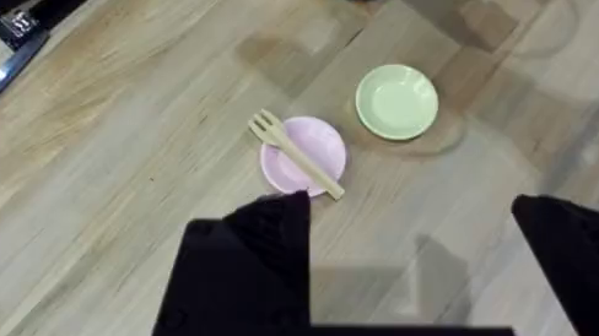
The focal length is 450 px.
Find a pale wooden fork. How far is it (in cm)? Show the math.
Pixel: (268, 128)
Edges: (255, 114), (339, 199)
Apparent size = √((339 − 255)² + (199 − 114)²) = 120 px
Real size ≈ 11.4 cm
Distance = focal length × real size / apparent size = 450 × 11.4 / 120 = 42.8 cm
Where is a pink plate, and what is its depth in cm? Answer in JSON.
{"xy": [313, 134], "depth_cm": 42.5}
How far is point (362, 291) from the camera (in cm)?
39.0
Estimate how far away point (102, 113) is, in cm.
43.5
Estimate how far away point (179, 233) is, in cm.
40.1
